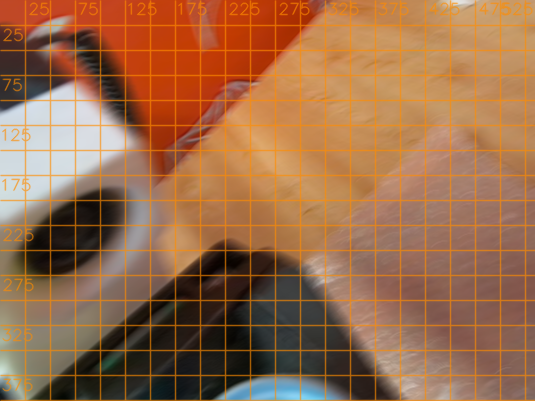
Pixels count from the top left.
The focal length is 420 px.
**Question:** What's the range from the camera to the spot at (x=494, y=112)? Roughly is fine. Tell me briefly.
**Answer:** Depth: 383 millimeters.

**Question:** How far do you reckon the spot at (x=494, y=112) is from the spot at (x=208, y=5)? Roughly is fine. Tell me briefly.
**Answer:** Just about 429 millimeters.

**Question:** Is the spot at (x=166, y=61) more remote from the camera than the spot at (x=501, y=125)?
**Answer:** yes

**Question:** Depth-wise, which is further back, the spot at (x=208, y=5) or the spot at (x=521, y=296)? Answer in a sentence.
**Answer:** It would be the spot at (x=208, y=5).

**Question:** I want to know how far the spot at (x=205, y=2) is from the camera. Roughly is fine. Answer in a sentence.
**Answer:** It's about 615 millimeters away.

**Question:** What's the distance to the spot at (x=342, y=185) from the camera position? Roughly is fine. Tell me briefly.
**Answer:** Depth: 445 millimeters.

